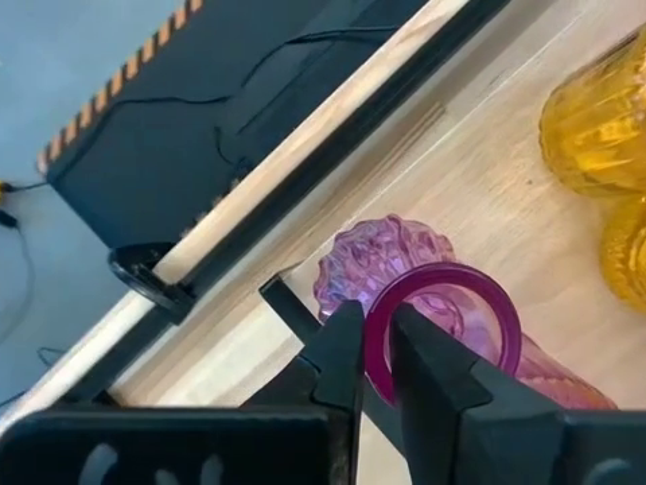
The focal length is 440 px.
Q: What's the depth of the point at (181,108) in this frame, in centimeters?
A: Maybe 117.1 cm.
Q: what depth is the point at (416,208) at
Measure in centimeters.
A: Approximately 21.2 cm.
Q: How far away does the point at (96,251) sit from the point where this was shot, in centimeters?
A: It's roughly 123.7 cm from the lens.
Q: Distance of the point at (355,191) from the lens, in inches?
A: Roughly 14.0 in.
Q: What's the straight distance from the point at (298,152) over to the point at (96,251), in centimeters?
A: Around 107.9 cm.
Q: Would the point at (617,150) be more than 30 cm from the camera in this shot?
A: No
